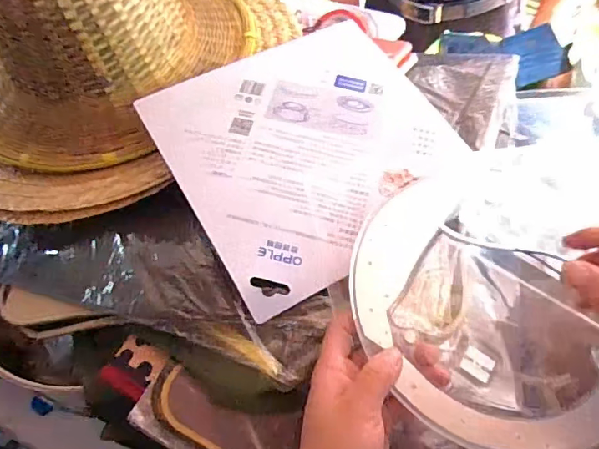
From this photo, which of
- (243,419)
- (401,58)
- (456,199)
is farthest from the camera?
(401,58)

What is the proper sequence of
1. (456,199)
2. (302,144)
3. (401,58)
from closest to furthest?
(456,199) → (302,144) → (401,58)

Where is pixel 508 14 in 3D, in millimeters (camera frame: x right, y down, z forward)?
(477, -480, 1107)

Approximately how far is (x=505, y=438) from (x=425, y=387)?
5.9 cm

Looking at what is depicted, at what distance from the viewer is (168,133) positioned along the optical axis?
1.445 ft

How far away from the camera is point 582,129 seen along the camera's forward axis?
0.49 meters

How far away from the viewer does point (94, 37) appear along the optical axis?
1.480 ft

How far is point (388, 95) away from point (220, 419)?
0.33 meters

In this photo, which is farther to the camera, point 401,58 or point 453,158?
point 401,58

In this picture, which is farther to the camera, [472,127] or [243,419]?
[472,127]

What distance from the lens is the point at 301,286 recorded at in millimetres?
379

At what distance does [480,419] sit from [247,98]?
0.34m

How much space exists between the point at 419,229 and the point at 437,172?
0.271 ft

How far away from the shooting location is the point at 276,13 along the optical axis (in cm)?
59.8

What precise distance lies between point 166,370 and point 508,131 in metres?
0.41

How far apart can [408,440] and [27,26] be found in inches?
18.62

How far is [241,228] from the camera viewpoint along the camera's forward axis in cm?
39.5

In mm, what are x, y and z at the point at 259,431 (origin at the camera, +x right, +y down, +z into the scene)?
(-29, 149, 348)

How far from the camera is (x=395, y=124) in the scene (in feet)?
1.51

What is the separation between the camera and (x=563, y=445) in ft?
1.04

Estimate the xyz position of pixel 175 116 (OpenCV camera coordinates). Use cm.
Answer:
(-11.6, -10.1, 45.1)

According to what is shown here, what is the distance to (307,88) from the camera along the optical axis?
0.48 metres
